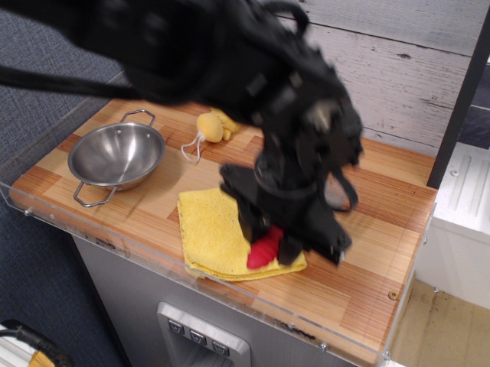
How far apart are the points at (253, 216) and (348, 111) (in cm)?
10.9
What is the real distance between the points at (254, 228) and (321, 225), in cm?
5.8
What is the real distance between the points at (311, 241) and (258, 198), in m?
0.047
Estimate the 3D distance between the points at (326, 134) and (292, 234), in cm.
11.6
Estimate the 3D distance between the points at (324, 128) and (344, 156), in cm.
3.8
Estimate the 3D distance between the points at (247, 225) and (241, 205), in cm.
1.9
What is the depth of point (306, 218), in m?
0.303
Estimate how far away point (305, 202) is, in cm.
29.6
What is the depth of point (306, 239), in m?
0.310
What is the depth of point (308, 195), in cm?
29.3
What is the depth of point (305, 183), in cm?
26.4
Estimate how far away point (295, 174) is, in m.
0.252
